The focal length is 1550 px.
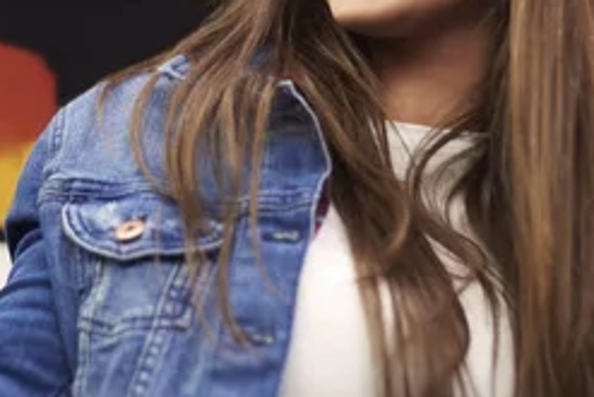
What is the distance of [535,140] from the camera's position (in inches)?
49.3

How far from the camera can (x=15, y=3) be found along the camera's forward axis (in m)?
2.08

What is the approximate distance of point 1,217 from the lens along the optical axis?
6.88 ft

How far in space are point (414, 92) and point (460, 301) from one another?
23 centimetres

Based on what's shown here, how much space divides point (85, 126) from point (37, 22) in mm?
797

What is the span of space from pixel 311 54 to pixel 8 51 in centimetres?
82

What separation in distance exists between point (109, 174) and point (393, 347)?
0.92 ft

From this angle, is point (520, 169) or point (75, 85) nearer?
point (520, 169)

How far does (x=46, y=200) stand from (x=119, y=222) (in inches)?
3.3

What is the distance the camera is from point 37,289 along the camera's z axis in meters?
1.28

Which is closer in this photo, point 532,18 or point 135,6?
point 532,18

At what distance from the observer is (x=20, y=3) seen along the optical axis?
2.07 metres

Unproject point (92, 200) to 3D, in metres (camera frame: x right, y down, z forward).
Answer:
(-0.17, 0.00, 1.26)

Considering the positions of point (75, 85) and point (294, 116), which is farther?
point (75, 85)

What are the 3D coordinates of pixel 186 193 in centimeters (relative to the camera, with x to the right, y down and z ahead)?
(-9, 0, 123)

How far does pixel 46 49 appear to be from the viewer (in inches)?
82.2

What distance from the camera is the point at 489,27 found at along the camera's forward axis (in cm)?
138

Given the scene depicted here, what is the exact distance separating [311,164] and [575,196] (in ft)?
0.70

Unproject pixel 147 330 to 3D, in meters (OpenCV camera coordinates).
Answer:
(-0.11, 0.10, 1.20)

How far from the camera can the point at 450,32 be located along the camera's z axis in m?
1.38

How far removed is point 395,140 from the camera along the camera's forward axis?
1.34m
